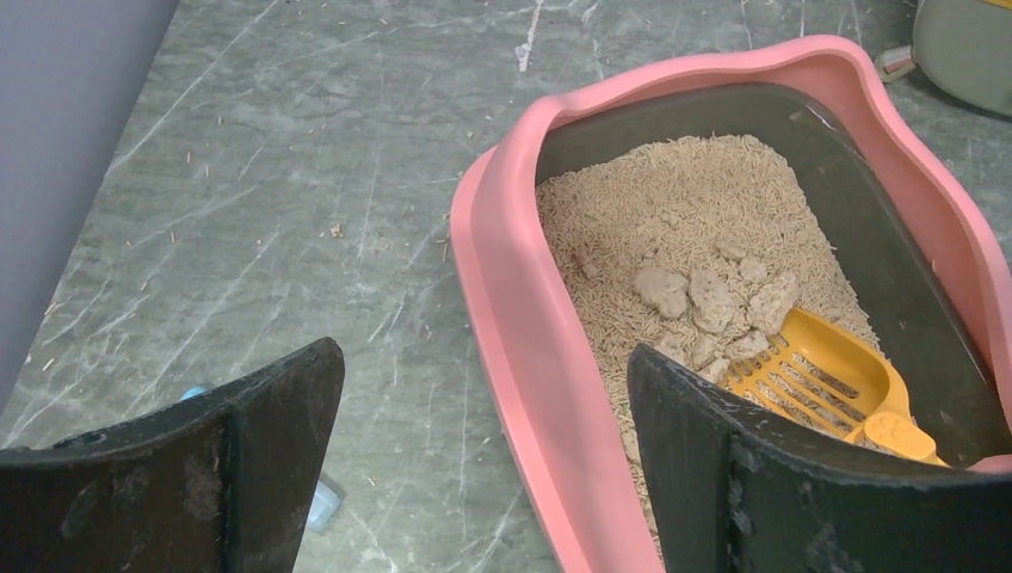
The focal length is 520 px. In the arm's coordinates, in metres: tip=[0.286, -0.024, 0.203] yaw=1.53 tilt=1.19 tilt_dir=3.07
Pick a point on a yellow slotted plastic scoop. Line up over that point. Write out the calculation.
Yellow slotted plastic scoop: at (820, 379)
Going straight down, the gripper lands at: (472, 406)
Error right in the picture: about 0.221 m
Error up in the picture: about 0.018 m
Picture right, in the arm's axes = (cos(yaw), sin(yaw)) = (cos(1.53), sin(1.53)) = (0.041, 0.999)
Picture up, in the arm's axes = (-sin(yaw), cos(yaw)) = (-0.999, 0.041)
Move = error right * picture right + error up * picture up = 0.221 * (0.041, 0.999) + 0.018 * (-0.999, 0.041) = (-0.009, 0.222) m
Target = tip + move = (0.286, -0.024) + (-0.009, 0.222) = (0.277, 0.198) m
Distance to move = sqrt((-0.009)^2 + 0.222^2) = 0.222 m
Already lined up (within 0.02 m)? 0.222 >= 0.02, so no
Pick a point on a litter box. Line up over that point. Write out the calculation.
Litter box: at (795, 92)
Going straight down, the gripper lands at: (472, 406)
Error right in the picture: about 0.201 m
Error up in the picture: about 0.196 m
Picture right, in the arm's axes = (cos(yaw), sin(yaw)) = (cos(1.53), sin(1.53)) = (0.041, 0.999)
Picture up, in the arm's axes = (-sin(yaw), cos(yaw)) = (-0.999, 0.041)
Move = error right * picture right + error up * picture up = 0.201 * (0.041, 0.999) + 0.196 * (-0.999, 0.041) = (-0.188, 0.209) m
Target = tip + move = (0.286, -0.024) + (-0.188, 0.209) = (0.098, 0.185) m
Distance to move = sqrt((-0.188)^2 + 0.209^2) = 0.281 m
Already lined up (within 0.02 m)? 0.281 >= 0.02, so no
